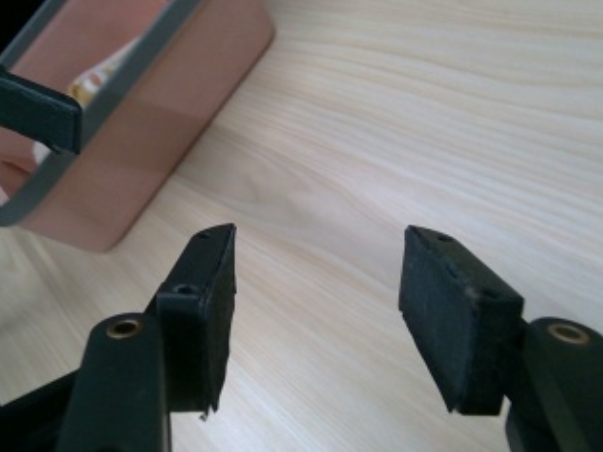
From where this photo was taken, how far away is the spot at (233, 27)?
The camera is 30.7 centimeters from the spot at (233, 27).
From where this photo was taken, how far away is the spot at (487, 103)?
The camera is 24.0 centimeters from the spot at (487, 103).
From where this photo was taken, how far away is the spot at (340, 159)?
The camera is 26.7 centimeters from the spot at (340, 159).
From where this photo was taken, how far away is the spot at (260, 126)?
The camera is 31.0 centimeters from the spot at (260, 126).
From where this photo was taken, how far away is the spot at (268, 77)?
The camera is 32.9 centimeters from the spot at (268, 77).
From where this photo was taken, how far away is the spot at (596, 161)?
The camera is 20.4 centimeters from the spot at (596, 161).
